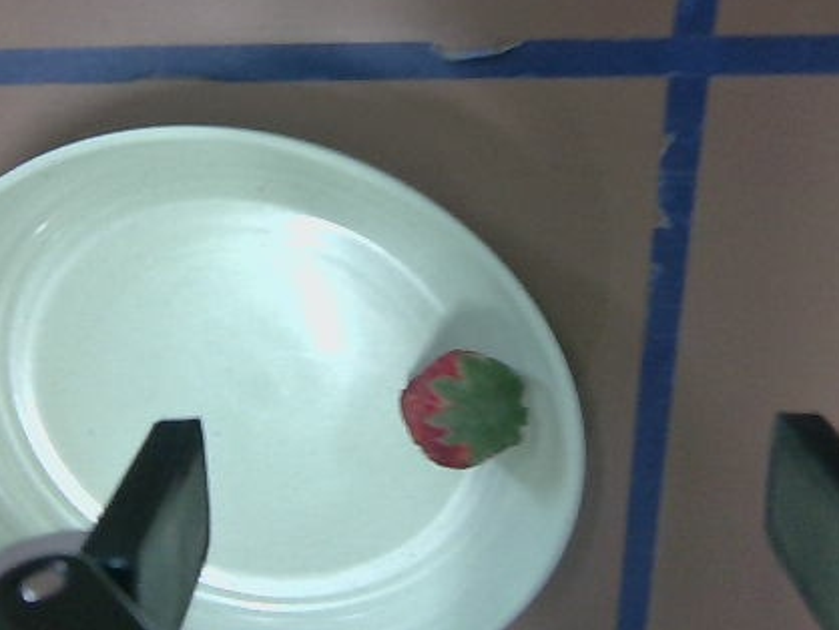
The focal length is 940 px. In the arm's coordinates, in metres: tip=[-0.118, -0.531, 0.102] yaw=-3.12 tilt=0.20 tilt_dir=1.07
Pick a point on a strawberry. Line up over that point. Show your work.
Strawberry: at (462, 406)
Where the gripper would land: (505, 216)
Error right in the image ≈ -0.010 m
Error up in the image ≈ -0.048 m
Image right, in the arm's axes = (cos(yaw), sin(yaw)) = (cos(-3.12), sin(-3.12)) = (-1.000, -0.022)
Image up, in the arm's axes = (-sin(yaw), cos(yaw)) = (0.022, -1.000)
Move = error right * image right + error up * image up = -0.010 * (-1.000, -0.022) + (-0.048) * (0.022, -1.000) = (0.009, 0.048) m
Goal = tip + move = (-0.118, -0.531) + (0.009, 0.048) = (-0.109, -0.483) m
Distance to move = sqrt(0.009^2 + 0.048^2) = 0.049 m
Lined up to begin with (within 0.02 m)? 0.049 >= 0.02, so no
